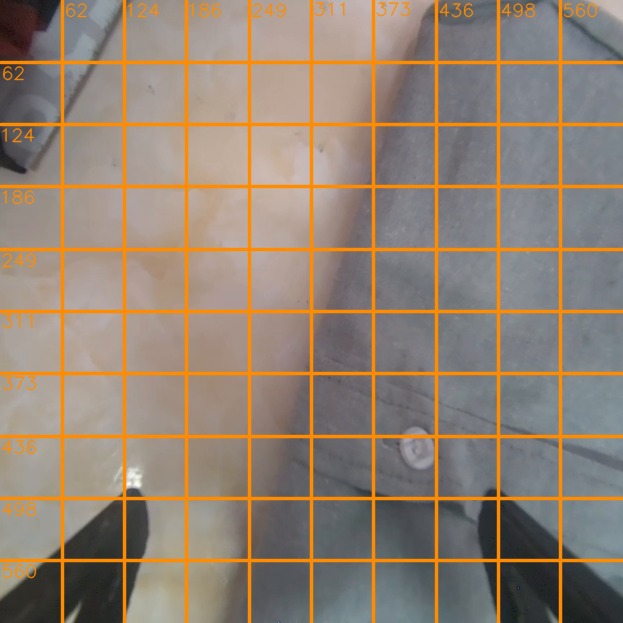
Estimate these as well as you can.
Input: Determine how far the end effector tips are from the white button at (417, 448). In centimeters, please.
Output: 4 cm
